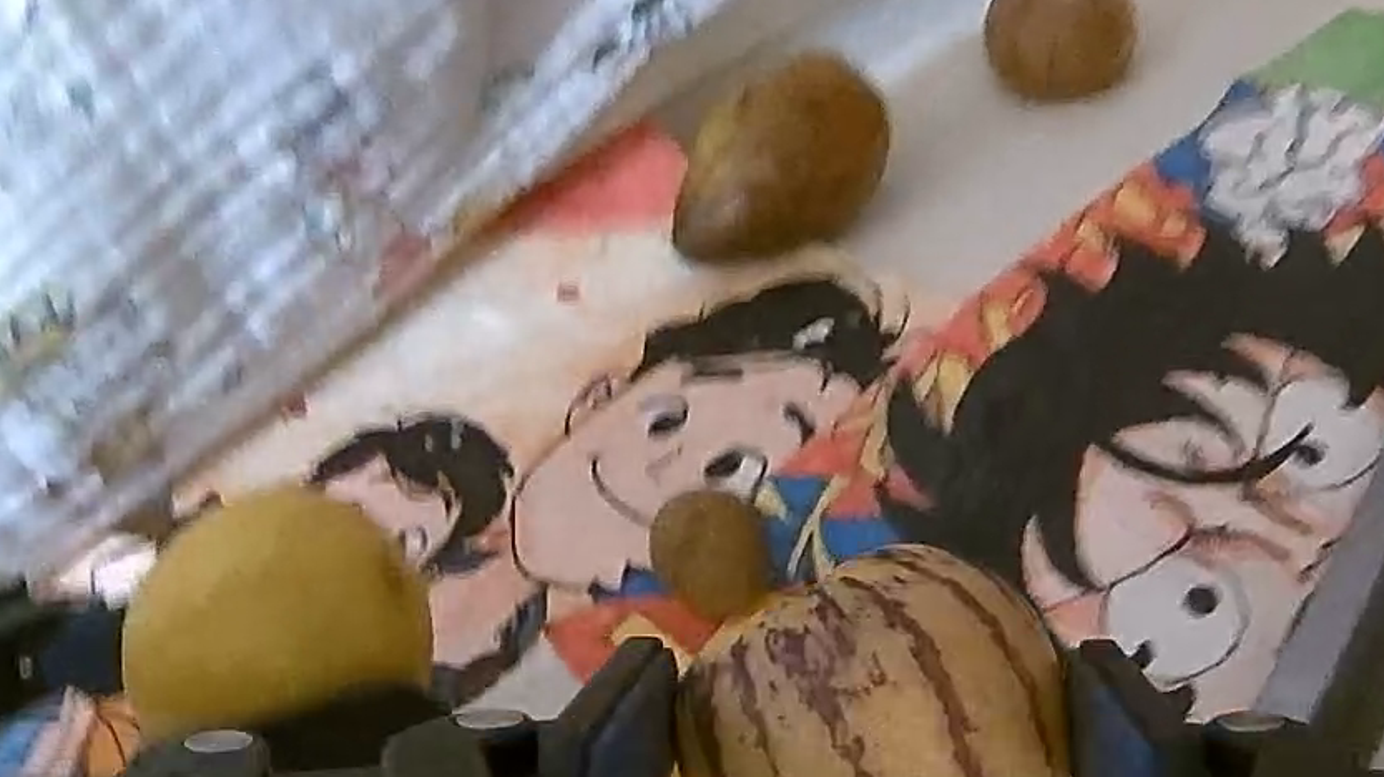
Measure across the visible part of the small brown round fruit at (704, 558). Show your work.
Real size ≈ 2.6 cm
Endpoints: (659, 581), (766, 528)
Size in the image = √((766 − 659)² + (581 − 528)²) = 119 px
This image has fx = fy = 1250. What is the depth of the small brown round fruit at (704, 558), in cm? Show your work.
Distance from the camera = focal length × real size / size in the image = 1250 × 2.6 / 119 = 27.3 cm
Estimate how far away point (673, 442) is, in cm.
31.9
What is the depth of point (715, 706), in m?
0.131
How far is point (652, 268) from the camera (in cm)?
37.7
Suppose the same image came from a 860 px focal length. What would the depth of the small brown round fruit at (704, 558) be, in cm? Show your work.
Distance from the camera = focal length × real size / size in the image = 860 × 2.6 / 119 = 18.8 cm
